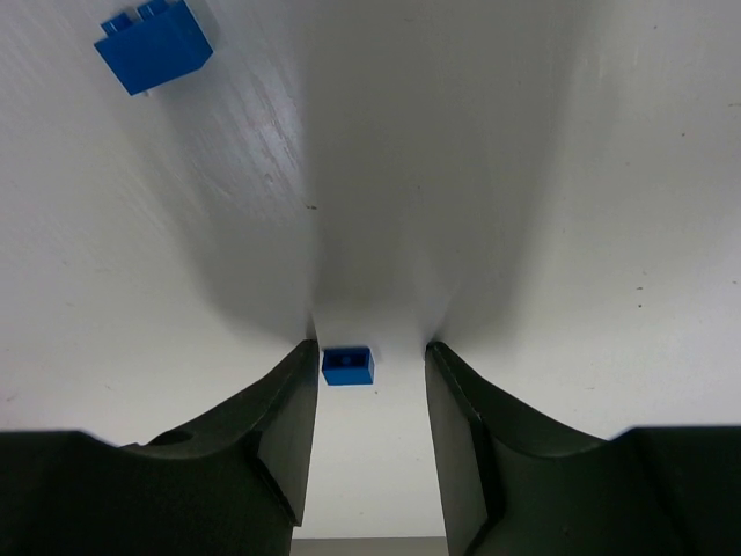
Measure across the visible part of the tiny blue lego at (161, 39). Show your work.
True span ≈ 1.7 cm
Opposite edges: (107, 63), (197, 25)
Span in the image = √((197 − 107)² + (63 − 25)²) = 98 px
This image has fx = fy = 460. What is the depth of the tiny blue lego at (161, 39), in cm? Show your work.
Depth = focal length × true span ÷ span in the image = 460 × 1.7 ÷ 98 = 8.0 cm
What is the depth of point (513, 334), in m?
0.139
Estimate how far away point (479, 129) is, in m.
0.091
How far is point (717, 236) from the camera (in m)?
0.107
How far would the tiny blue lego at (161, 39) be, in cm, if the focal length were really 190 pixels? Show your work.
Depth = focal length × true span ÷ span in the image = 190 × 1.7 ÷ 98 = 3.3 cm
